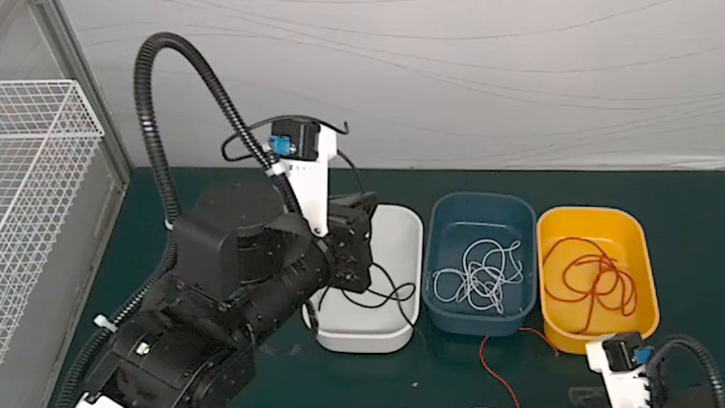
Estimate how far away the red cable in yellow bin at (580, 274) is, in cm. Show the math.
Real span ≈ 13.8 cm
Opposite edges: (556, 240), (605, 309)
Apparent span = √((605 - 556)² + (309 - 240)²) = 85 px
Focal length ≈ 690 px
Depth = focal length × real span / apparent span = 690 × 13.8 / 85 = 112.0 cm
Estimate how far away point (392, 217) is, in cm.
110.8
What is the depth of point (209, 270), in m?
0.449
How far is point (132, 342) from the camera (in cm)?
45.8
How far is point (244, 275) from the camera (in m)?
0.451
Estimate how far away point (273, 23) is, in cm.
103.7
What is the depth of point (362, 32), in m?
1.050
